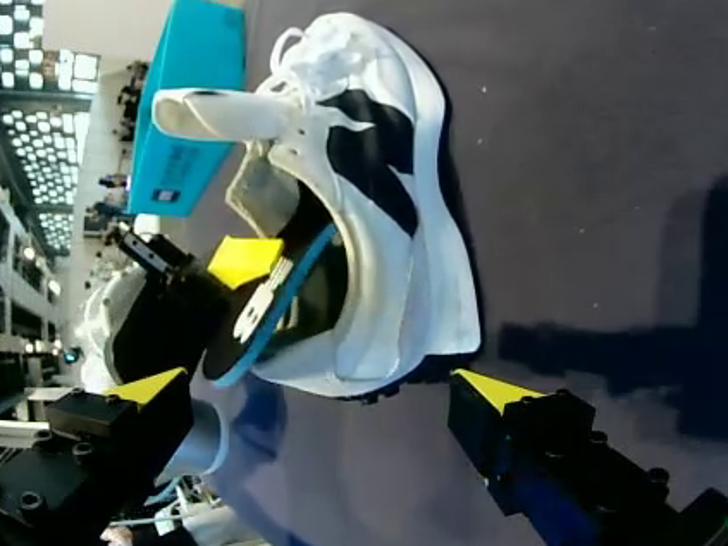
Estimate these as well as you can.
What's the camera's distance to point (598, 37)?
13.3cm

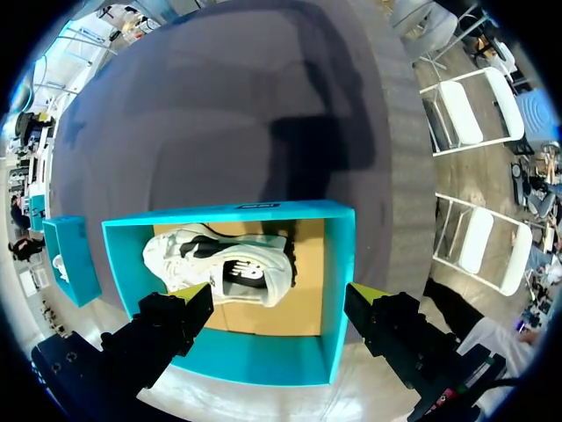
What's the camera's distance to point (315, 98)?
28.6cm

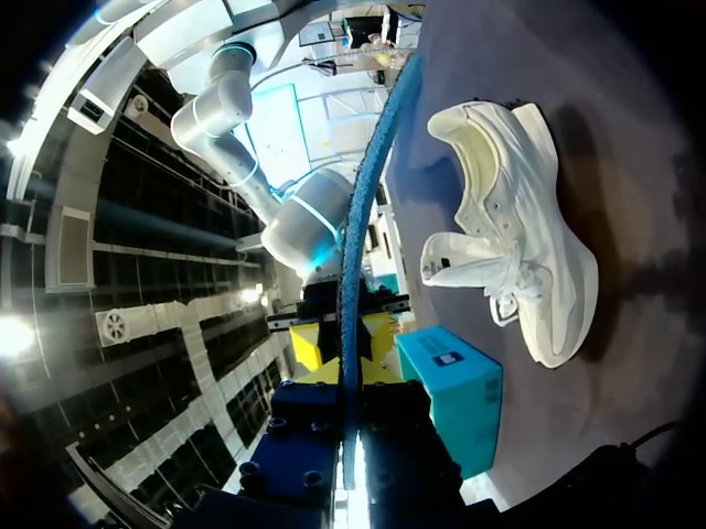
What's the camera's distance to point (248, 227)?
651.3cm

